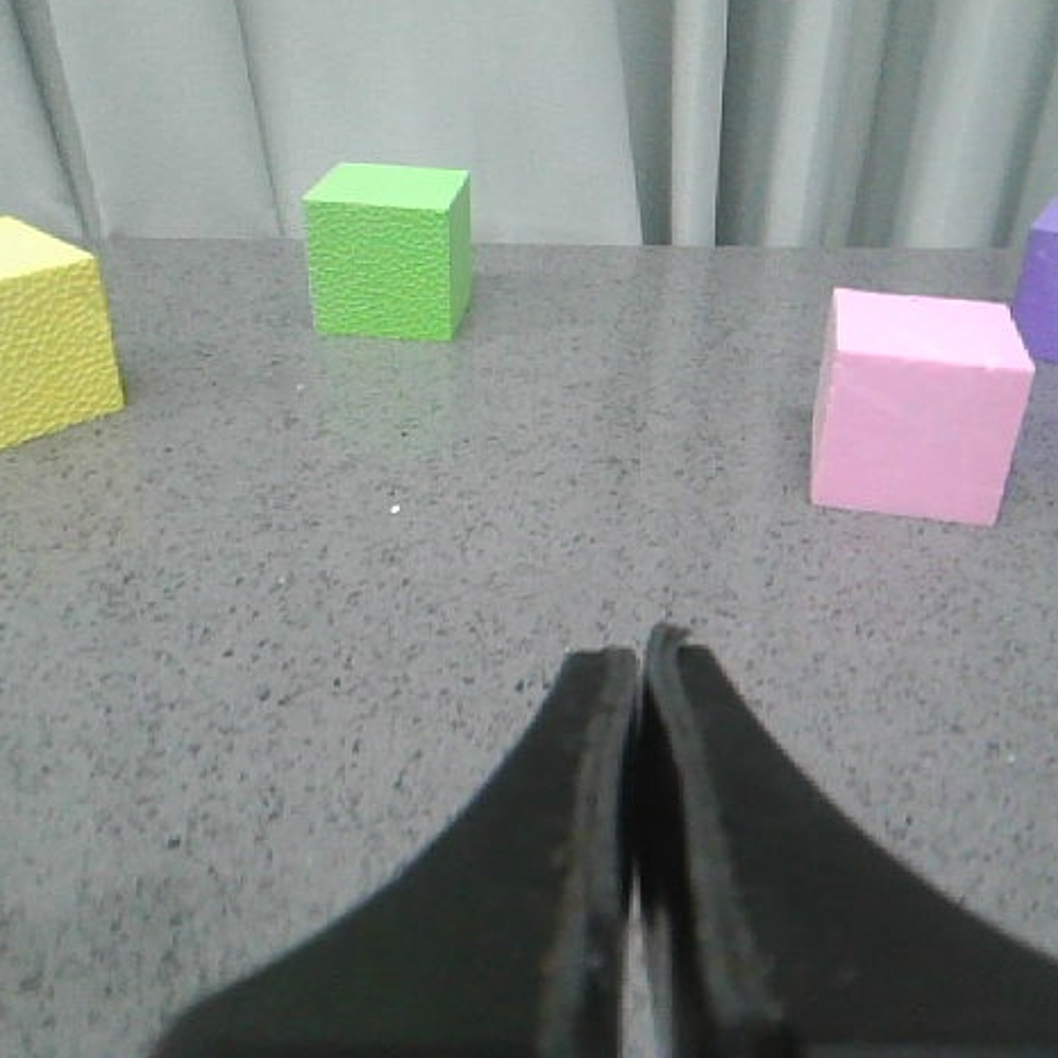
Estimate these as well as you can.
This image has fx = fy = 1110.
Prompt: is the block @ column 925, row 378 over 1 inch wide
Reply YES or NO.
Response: YES

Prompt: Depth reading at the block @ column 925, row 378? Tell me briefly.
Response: The range from the camera to the block @ column 925, row 378 is 14.0 inches.

